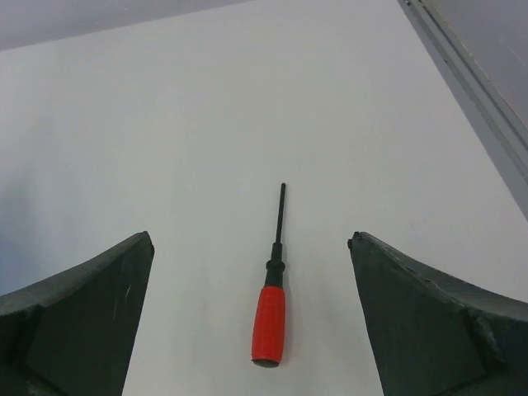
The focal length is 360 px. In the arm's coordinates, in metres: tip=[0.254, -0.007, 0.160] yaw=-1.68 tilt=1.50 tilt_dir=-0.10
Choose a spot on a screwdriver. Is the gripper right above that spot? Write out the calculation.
Screwdriver: pixel (270, 319)
Spot straight below the gripper: (281, 326)
Error right in the image ~ -0.008 m
Error up in the image ~ 0.004 m
Image right, in the arm's axes = (cos(yaw), sin(yaw)) = (cos(-1.68), sin(-1.68)) = (-0.109, -0.994)
Image up, in the arm's axes = (-sin(yaw), cos(yaw)) = (0.994, -0.109)
Move = error right * image right + error up * image up = -0.008 * (-0.109, -0.994) + 0.004 * (0.994, -0.109) = (0.005, 0.008) m
Target = tip + move = (0.254, -0.007) + (0.005, 0.008) = (0.259, 0.001) m
Distance to move = sqrt(0.005**2 + 0.008**2) = 0.009 m
Lined up (within 0.02 m)? 0.009 < 0.02, so yes
